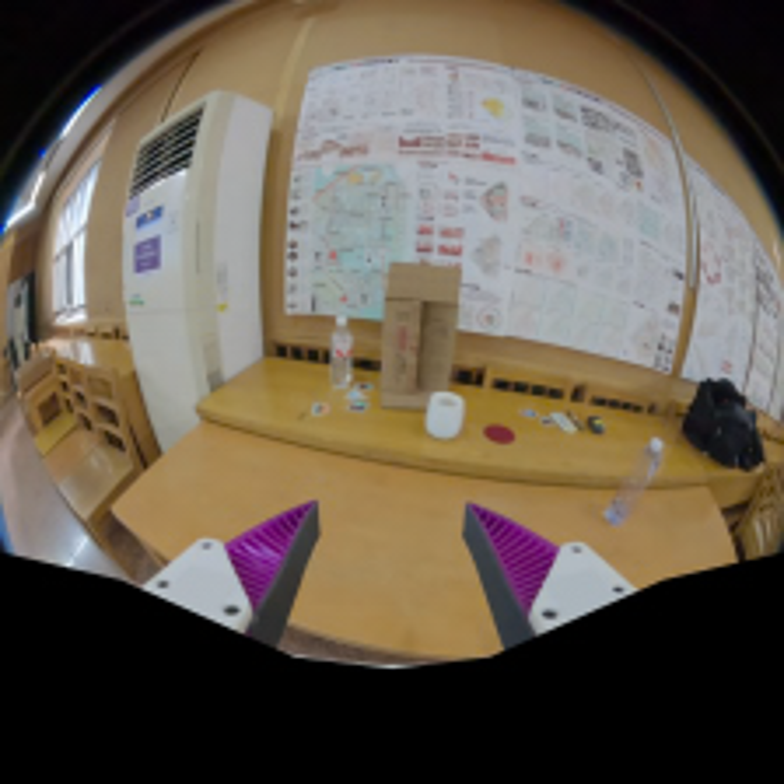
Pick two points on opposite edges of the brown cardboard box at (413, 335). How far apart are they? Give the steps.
Actual span: about 21.5 cm
Endpoints: (382, 333), (452, 339)
Span in pixels = sqrt((452 - 382)^2 + (339 - 333)^2) = 70 px
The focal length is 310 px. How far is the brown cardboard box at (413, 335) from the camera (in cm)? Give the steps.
Depth = focal length * actual span / span in pixels = 310 * 21.5 / 70 = 95.2 cm
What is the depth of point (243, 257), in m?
0.926
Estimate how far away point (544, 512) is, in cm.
60.0
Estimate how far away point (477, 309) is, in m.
1.005
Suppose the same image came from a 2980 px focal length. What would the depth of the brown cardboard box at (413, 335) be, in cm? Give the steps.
Depth = focal length * actual span / span in pixels = 2980 * 21.5 / 70 = 915.3 cm
